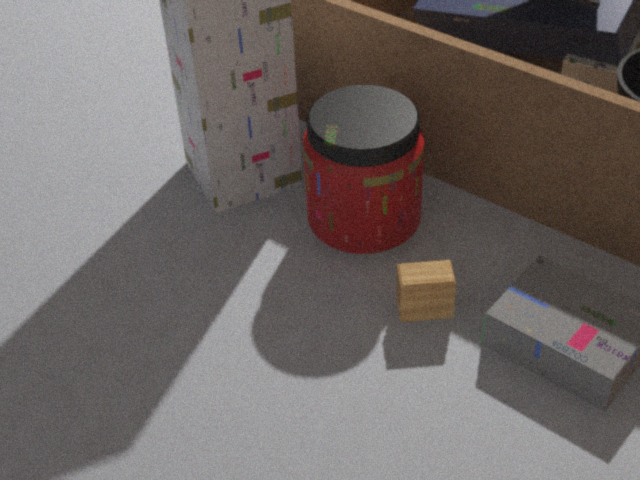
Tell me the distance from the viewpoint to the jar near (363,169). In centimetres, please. ~64.6 centimetres.
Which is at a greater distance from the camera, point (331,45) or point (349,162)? Point (331,45).
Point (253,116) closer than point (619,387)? No.
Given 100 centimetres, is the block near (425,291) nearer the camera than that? Yes.
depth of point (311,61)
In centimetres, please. ~76.9 centimetres.
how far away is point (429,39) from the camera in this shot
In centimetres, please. ~68.2 centimetres.
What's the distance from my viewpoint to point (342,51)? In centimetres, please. ~74.2 centimetres.
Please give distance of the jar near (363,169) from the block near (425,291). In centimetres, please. ~8.8 centimetres.
